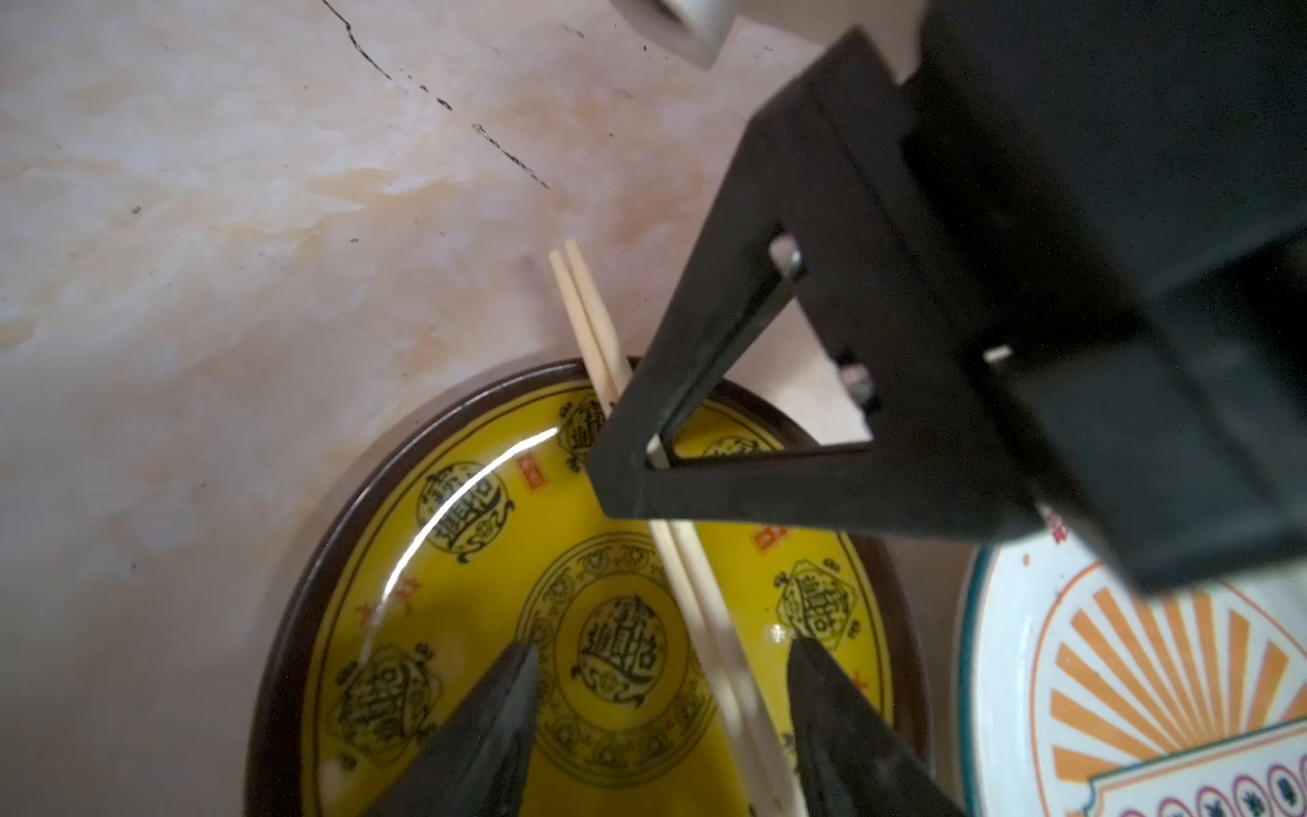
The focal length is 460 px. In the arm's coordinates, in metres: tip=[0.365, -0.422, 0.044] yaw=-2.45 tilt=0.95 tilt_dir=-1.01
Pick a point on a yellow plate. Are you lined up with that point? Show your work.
Yellow plate: pixel (439, 566)
Spot straight below the gripper: (644, 661)
Gap right in the picture ≈ -0.053 m
Gap up in the picture ≈ 0.021 m
Picture right, in the arm's axes = (cos(yaw), sin(yaw)) = (cos(-2.45), sin(-2.45)) = (-0.770, -0.638)
Picture up, in the arm's axes = (-sin(yaw), cos(yaw)) = (0.638, -0.770)
Move = gap right × picture right + gap up × picture up = -0.053 × (-0.770, -0.638) + 0.021 × (0.638, -0.770) = (0.054, 0.018) m
Goal = tip + move = (0.365, -0.422) + (0.054, 0.018) = (0.419, -0.404) m
Distance to move = √(0.054² + 0.018²) = 0.057 m
Lined up (within 0.02 m)? 0.057 ≥ 0.02, so no
